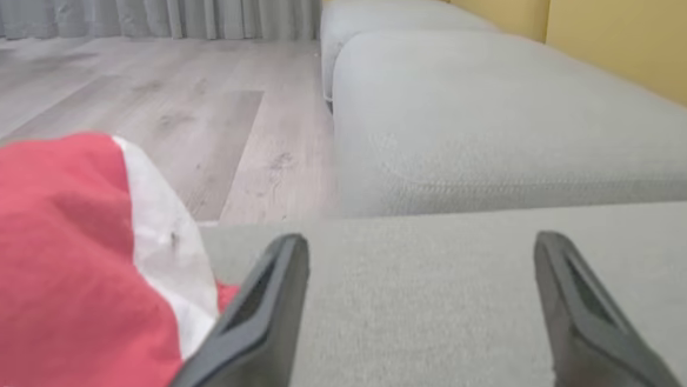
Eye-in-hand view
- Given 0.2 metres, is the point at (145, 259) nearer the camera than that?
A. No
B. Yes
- A
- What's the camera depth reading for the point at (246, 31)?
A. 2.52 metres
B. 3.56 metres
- B
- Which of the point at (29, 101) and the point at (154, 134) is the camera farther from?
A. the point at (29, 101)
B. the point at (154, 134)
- A
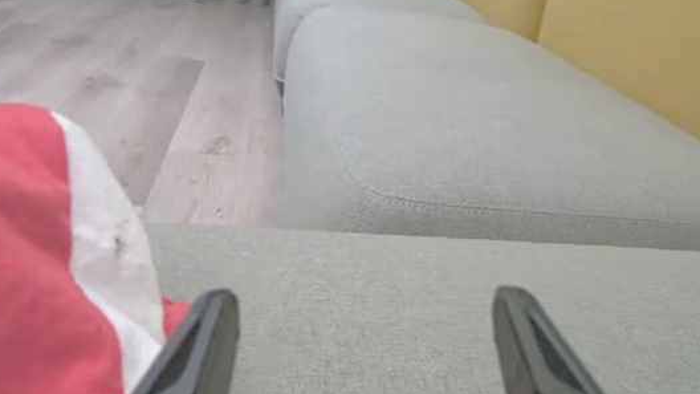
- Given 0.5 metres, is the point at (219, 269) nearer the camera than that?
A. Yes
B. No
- A
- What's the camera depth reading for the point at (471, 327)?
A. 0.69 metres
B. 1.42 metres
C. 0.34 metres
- C
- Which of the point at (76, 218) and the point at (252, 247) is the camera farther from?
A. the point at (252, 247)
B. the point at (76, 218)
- A
